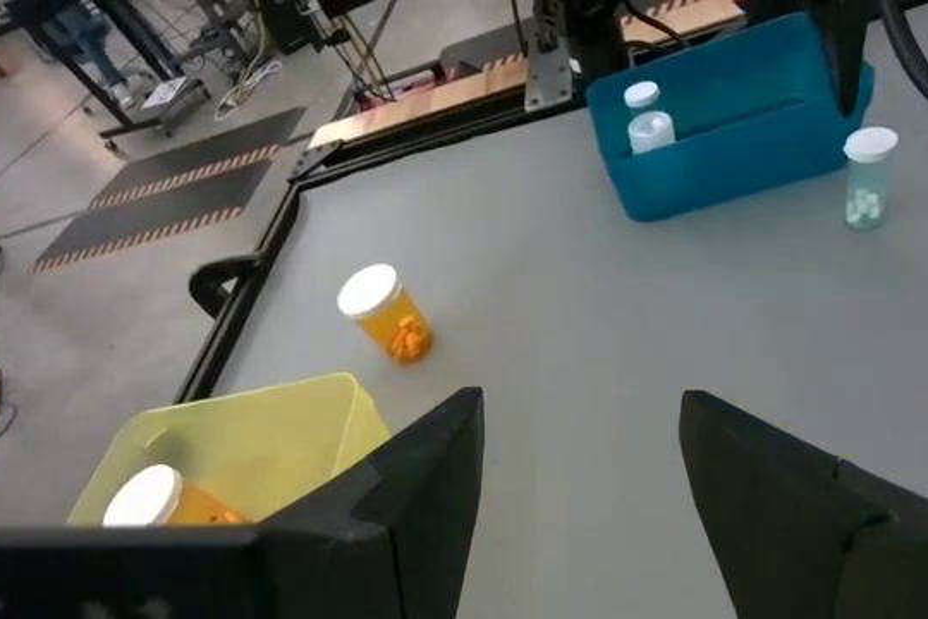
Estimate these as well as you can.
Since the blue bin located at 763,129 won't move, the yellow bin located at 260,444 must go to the right in the image to meet it.
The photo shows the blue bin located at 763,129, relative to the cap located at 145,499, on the right.
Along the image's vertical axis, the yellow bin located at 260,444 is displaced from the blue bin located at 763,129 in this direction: down.
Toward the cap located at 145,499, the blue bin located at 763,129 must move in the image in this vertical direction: down.
